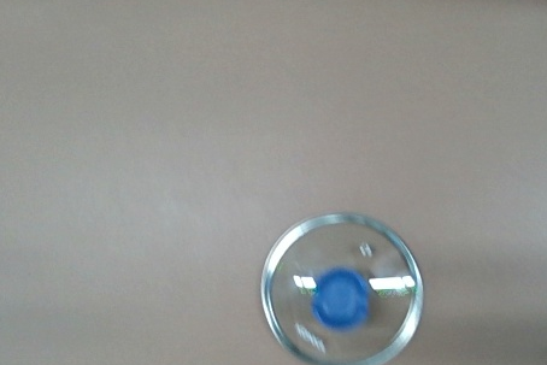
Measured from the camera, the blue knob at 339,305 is 45.5 centimetres away.
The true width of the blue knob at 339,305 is 5.3 centimetres.
